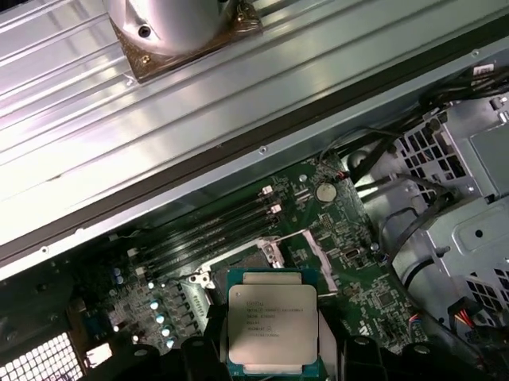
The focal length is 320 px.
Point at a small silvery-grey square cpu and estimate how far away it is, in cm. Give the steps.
Pixel: (273, 317)
Edges: (272, 285), (272, 364)
Size in the image = 364 − 285 = 79 px
True size ≈ 3.7 cm
Depth = focal length × true size / size in the image = 320 × 3.7 / 79 = 15.0 cm
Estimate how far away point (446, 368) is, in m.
0.09
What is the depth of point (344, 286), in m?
0.32
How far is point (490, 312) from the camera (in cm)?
29.7
